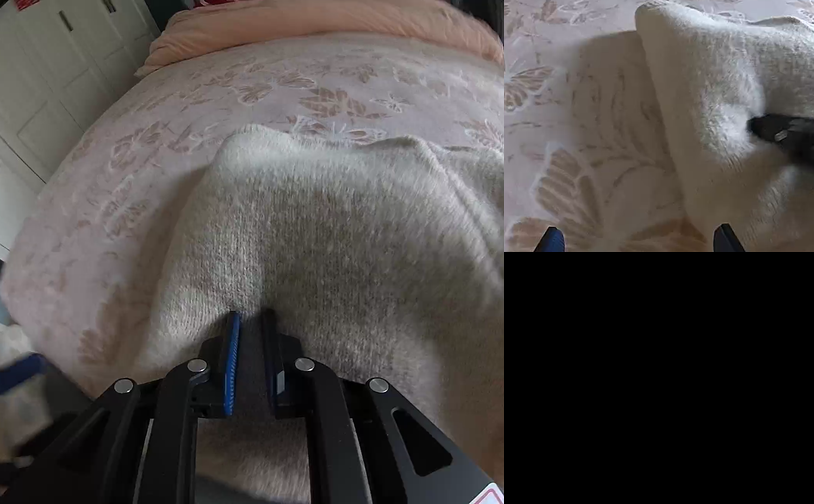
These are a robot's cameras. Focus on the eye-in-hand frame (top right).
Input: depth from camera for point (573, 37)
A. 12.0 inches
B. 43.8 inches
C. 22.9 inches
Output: A
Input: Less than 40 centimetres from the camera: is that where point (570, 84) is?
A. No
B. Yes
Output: B
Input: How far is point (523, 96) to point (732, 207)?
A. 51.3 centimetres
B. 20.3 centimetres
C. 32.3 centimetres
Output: B
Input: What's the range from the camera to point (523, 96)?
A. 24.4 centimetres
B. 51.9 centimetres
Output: A
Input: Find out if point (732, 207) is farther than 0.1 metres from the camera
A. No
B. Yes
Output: B
